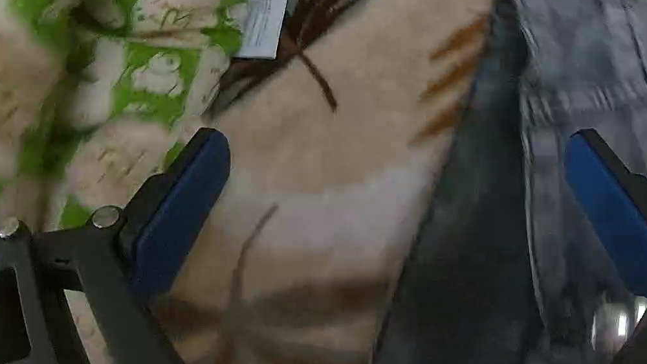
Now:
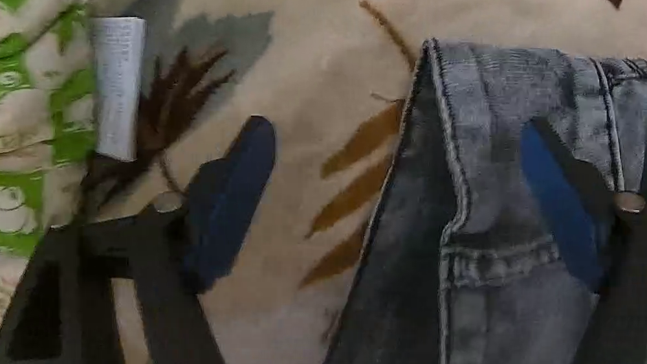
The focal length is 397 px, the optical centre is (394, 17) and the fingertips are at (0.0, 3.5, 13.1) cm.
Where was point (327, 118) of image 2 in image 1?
[433, 24]
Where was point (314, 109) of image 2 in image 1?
[423, 18]
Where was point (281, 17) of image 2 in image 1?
out of view
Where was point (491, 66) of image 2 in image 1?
out of view
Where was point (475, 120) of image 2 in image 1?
[540, 13]
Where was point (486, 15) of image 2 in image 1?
out of view
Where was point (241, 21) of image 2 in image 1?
out of view
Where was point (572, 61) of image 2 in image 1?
out of view
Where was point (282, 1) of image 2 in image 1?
out of view
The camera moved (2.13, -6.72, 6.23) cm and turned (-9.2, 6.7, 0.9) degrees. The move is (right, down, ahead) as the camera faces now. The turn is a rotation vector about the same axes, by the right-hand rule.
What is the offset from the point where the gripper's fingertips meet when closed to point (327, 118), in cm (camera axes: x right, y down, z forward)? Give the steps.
In image 1: (433, 24)
Lens distortion: small
With the camera's turn undone = (433, 24) rotated by (9.2, -6.7, -0.9) degrees = (386, -40)
Shift in y = -40 - 118 = -158 px
Pixels from centre = -40 - 17 = -57 px
Depth = (focal length * move down - pixels from centre * move ahead) / shift = (397 * (-6.72) - (-57) * 6.23) / (-158) = (-2667.84 - (-355.11)) / (-158) = -2312.73 / (-158) = 14.6 cm
Right of the camera ~ -2.6 cm
Down from the camera ~ 3.9 cm
From the fingertips = (right, down, depth) - fingertips = (-2.6, 3.9, 14.6) - (0.0, 3.5, 13.1) = (-2.6, 0.4, 1.5) cm
Would closing now pinch that exact spot? no
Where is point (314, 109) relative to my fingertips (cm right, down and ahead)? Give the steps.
In image 1: (423, 18)
Lens distortion: small
With the camera's turn undone = (423, 18) rotated by (9.2, -6.7, -0.9) degrees = (376, -46)
Shift in y = -46 - 109 = -155 px
Pixels from centre = -46 - 17 = -63 px
Depth = (focal length * move down - pixels from centre * move ahead) / shift = (397 * (-6.72) - (-63) * 6.23) / (-155) = (-2667.84 - (-392.49)) / (-155) = -2275.35 / (-155) = 14.7 cm
Right of the camera ~ -3.1 cm
Down from the camera ~ 3.5 cm
From the fingertips = (right, down, depth) - fingertips = (-3.1, 3.5, 14.7) - (0.0, 3.5, 13.1) = (-3.1, 0.0, 1.6) cm
Would closing now pinch that exact spot? no
